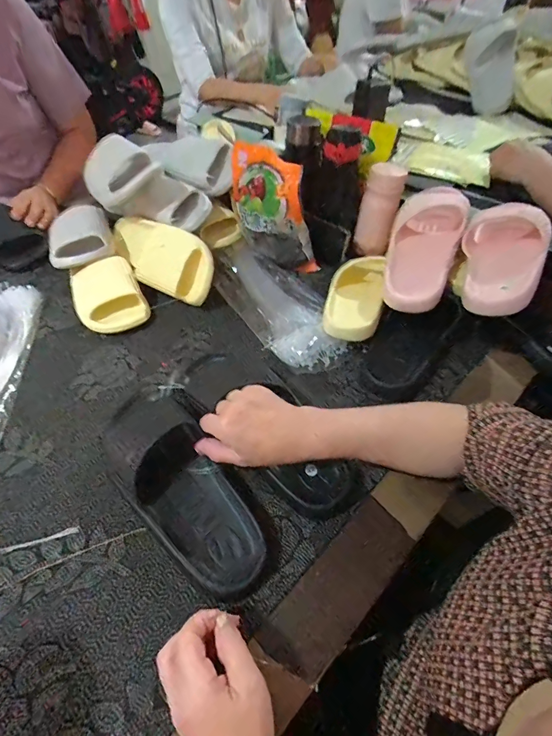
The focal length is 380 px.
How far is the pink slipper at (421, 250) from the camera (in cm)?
57.6
